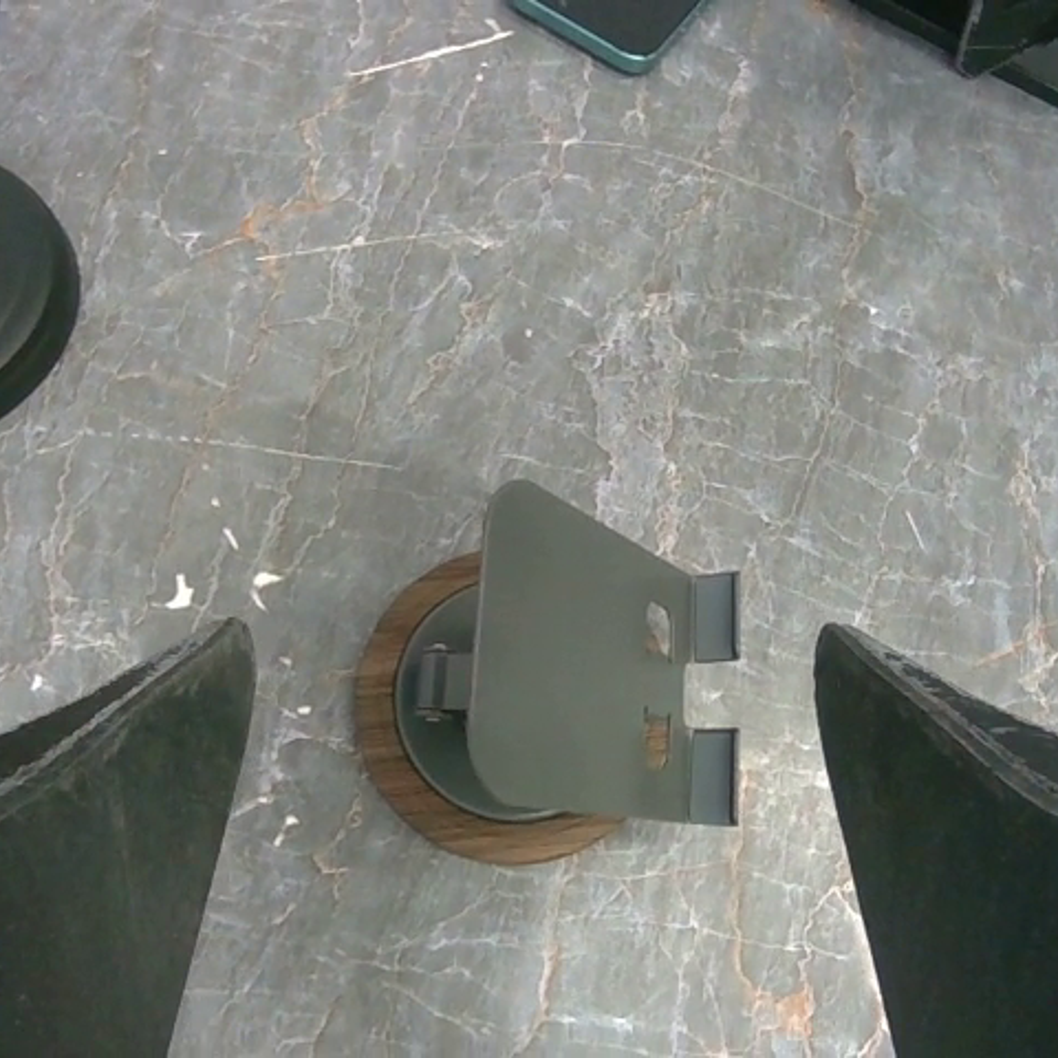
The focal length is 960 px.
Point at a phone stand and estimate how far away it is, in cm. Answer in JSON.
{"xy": [525, 739], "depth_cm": 19.1}
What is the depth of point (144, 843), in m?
0.108
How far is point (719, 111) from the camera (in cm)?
37.7
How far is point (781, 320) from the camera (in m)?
0.346
